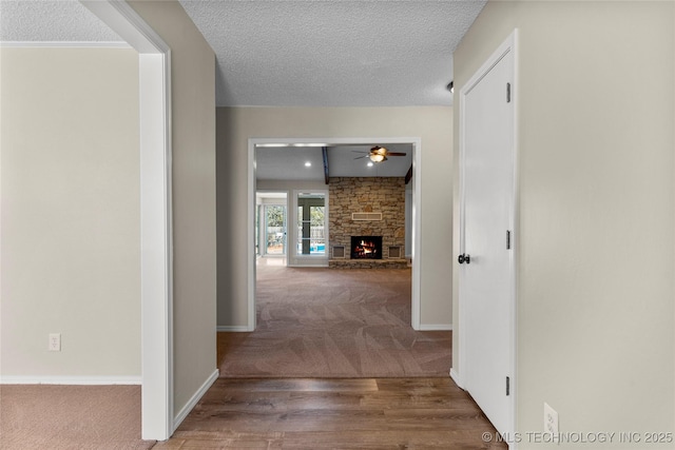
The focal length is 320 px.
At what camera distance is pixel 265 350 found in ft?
9.90

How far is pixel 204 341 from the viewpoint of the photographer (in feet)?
7.34

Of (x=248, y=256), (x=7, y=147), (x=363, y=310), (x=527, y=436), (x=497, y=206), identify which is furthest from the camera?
(x=363, y=310)

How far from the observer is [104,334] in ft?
7.82

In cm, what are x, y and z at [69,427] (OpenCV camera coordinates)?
(-154, 117, 187)

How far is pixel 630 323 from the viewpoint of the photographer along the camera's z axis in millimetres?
951

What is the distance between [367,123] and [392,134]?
0.31 meters

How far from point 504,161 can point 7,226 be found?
335cm

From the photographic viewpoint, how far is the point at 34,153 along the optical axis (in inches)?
92.9

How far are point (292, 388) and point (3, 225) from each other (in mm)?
2401

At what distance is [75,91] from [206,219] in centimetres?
138

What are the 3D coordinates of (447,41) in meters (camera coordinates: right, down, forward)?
(0.79, -1.32, 2.34)

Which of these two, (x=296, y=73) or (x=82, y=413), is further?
(x=296, y=73)

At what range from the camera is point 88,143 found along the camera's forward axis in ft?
7.80

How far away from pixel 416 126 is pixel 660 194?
3.01 meters

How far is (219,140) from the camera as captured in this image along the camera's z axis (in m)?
3.65

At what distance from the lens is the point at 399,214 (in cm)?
934

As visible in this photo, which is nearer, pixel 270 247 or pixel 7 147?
pixel 7 147

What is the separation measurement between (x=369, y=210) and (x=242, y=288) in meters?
6.09

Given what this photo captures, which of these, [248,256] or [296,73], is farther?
[248,256]

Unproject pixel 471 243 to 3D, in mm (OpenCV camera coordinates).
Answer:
(888, 125, 2145)

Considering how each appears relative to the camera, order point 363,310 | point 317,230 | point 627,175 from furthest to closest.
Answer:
point 317,230 → point 363,310 → point 627,175

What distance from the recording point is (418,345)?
317cm
